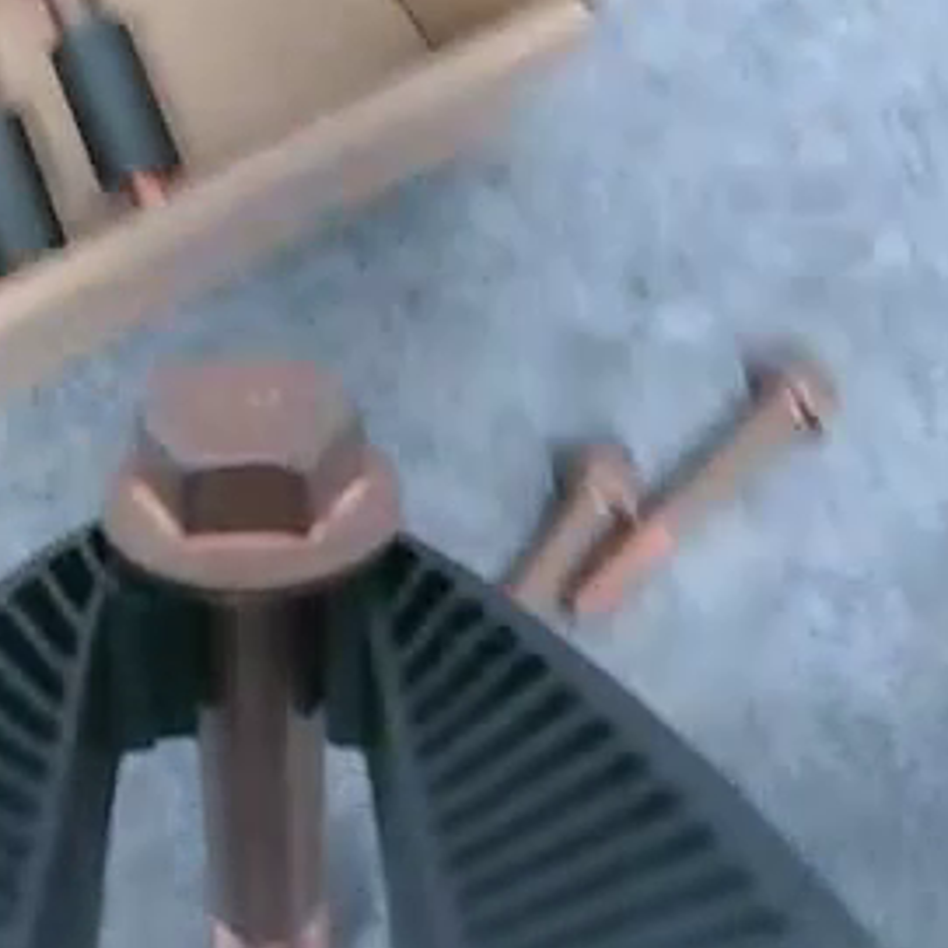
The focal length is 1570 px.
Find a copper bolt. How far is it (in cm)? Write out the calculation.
Position in the image: (788, 397)
Opposite edges: (582, 574), (819, 373)
Span in pixels = √((819 - 582)² + (574 - 373)²) = 311 px
Physical span ≈ 6.7 cm
Distance = focal length × physical span / span in pixels = 1570 × 6.7 / 311 = 33.8 cm
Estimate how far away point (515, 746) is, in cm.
9.7
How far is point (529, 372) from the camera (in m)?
0.343
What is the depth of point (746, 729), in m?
0.331
